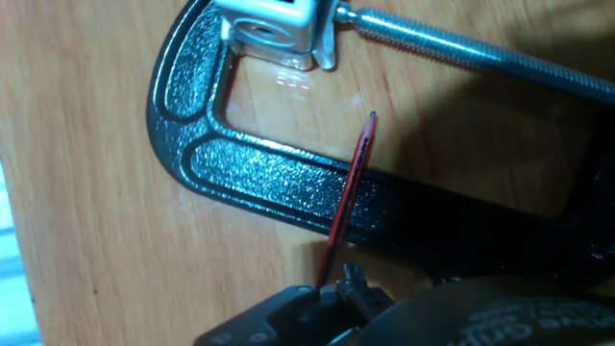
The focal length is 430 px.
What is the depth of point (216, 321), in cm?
27.4
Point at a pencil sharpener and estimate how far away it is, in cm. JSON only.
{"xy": [276, 30], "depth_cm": 20.2}
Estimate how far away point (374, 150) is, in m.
0.27
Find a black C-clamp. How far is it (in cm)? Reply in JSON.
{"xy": [483, 239], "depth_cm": 25.8}
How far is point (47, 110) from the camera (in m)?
0.28
